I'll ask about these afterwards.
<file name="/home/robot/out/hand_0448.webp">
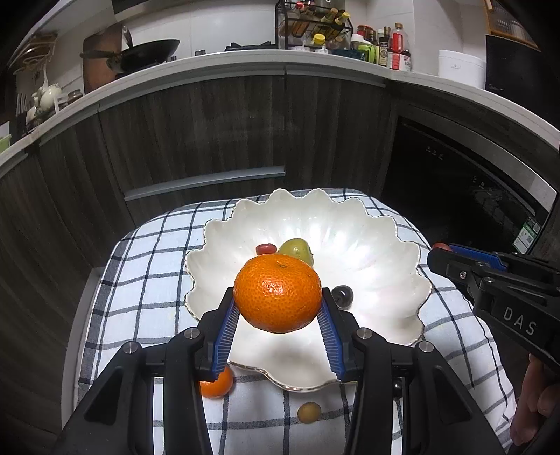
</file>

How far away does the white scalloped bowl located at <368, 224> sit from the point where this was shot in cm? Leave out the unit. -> 30.3
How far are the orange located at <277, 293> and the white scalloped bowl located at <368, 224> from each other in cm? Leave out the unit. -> 25.6
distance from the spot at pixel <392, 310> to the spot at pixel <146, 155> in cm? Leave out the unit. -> 73.4
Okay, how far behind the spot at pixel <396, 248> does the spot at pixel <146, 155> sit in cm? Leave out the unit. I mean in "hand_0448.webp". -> 29.0
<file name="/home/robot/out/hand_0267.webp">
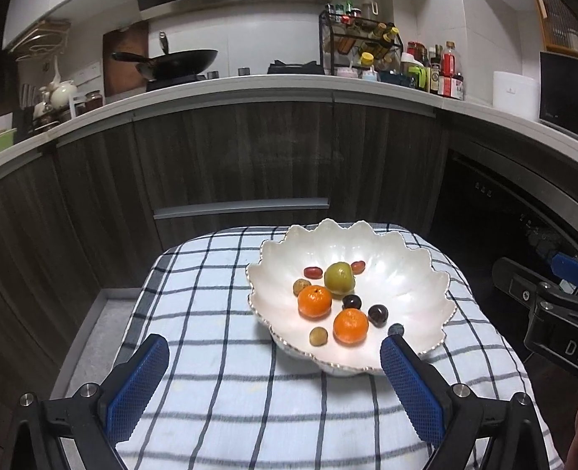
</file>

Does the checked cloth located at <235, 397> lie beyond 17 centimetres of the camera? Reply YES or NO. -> YES.
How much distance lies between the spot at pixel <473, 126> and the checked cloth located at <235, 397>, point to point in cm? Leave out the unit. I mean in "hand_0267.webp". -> 84.8
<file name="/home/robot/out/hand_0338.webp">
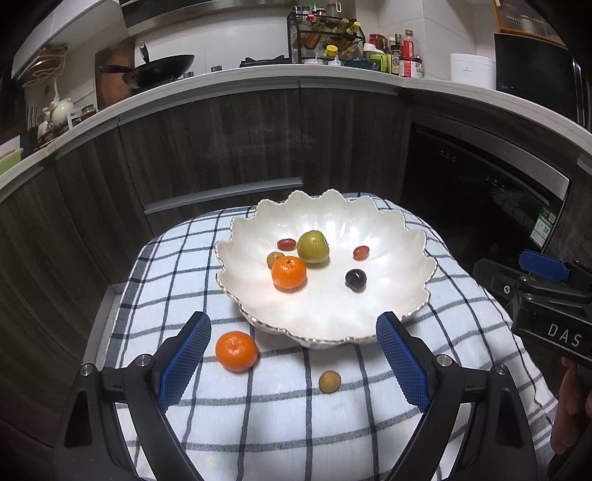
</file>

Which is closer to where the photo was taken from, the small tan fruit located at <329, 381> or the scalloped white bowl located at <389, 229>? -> small tan fruit
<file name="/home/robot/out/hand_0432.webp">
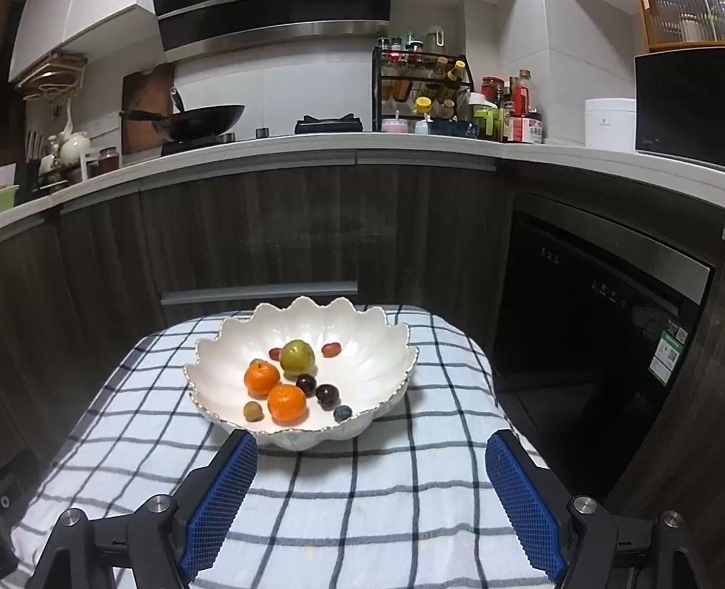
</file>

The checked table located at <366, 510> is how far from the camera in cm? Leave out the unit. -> 26.4
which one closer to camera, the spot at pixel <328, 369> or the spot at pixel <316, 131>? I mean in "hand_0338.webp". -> spot at pixel <328, 369>
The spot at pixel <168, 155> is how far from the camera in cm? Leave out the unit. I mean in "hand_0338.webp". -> 59.8
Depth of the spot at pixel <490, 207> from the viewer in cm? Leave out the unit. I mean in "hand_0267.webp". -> 54.7
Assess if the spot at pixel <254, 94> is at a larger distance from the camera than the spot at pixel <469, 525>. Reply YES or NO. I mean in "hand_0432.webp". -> YES.
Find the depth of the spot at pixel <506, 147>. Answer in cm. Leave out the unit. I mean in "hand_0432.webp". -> 74.9
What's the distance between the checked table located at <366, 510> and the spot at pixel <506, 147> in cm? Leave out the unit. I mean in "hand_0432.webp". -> 82.0
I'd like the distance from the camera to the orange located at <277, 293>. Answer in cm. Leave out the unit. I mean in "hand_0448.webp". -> 9.2
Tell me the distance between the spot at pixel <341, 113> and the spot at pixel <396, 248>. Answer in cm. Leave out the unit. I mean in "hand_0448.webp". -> 53.8
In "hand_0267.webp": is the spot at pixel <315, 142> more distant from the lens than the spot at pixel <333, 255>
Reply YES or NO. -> YES.
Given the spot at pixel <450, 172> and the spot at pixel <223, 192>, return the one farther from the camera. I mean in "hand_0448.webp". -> spot at pixel <223, 192>
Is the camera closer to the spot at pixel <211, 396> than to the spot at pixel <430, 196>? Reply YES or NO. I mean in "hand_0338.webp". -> YES.
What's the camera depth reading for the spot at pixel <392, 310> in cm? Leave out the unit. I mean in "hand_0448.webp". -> 22.0
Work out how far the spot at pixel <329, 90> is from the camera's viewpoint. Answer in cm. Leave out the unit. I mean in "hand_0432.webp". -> 119.0
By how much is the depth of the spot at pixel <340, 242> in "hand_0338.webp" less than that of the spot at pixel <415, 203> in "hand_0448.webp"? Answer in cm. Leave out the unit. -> 24.2
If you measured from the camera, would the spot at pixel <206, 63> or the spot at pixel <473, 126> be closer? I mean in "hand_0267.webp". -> spot at pixel <473, 126>
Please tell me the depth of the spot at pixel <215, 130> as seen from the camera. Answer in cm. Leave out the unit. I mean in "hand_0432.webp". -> 96.6
